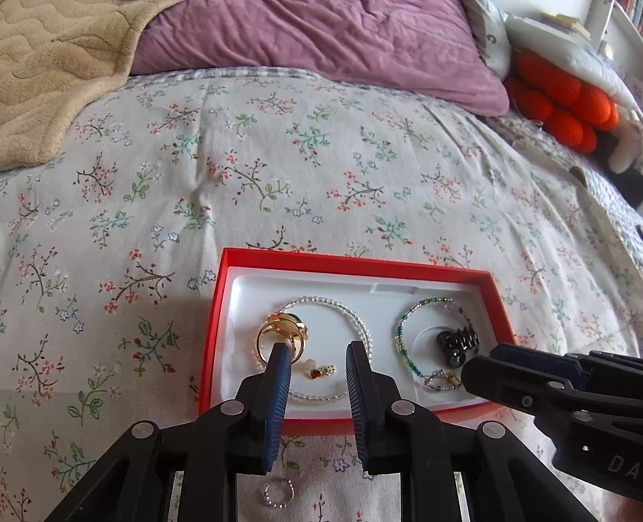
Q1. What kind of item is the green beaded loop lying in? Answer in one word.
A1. Box

Q2. Estimate how far from the lens point <223, 151> is. Give it in m. Just the number.
A2. 0.260

Q3. Need depth of the floral bedspread at <281, 181> from the camera. Give it in m. Just the number.
A3. 0.266

Q4. Compute the depth of point <233, 43> in camera coordinates. Give it in m. Just the number.
A4. 0.377

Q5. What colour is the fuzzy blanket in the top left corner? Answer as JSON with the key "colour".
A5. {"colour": "beige"}

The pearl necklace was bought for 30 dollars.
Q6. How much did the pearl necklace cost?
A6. The pearl necklace cost 30 dollars.

Q7. Does point <404, 423> lie beyond 0.14 metres of the camera? Yes or no?
A7. no

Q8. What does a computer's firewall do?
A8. Filters network traffic

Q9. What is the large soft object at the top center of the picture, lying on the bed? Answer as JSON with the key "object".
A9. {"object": "pillow"}

